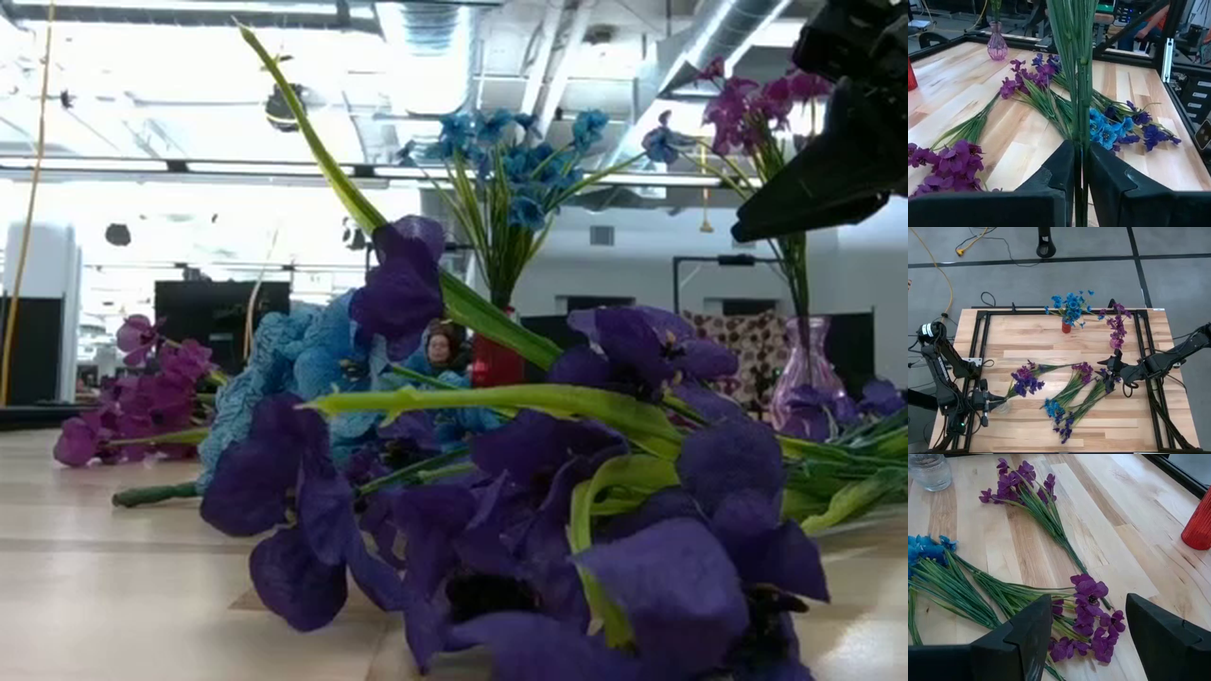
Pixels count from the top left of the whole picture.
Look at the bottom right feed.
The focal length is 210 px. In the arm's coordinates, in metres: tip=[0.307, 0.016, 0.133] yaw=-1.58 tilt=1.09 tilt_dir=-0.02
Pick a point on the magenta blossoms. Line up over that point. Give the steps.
Magenta blossoms: pixel (1088, 589)
Spot straight below the gripper: (1080, 675)
Offset right in the picture ≈ 0.006 m
Offset up in the picture ≈ 0.057 m
Picture right, in the arm's axes = (cos(yaw), sin(yaw)) = (cos(-1.58), sin(-1.58)) = (-0.009, -1.000)
Picture up, in the arm's axes = (-sin(yaw), cos(yaw)) = (1.000, -0.009)
Move = offset right · picture right + offset up · picture up = 0.006 · (-0.009, -1.000) + 0.057 · (1.000, -0.009) = (0.057, -0.007) m
Goal = tip + move = (0.307, 0.016) + (0.057, -0.007) = (0.364, 0.009) m
Distance to move = √(0.057² + (-0.007)²) = 0.057 m
Already lined up (within 0.02 m)? 0.057 ≥ 0.02, so no
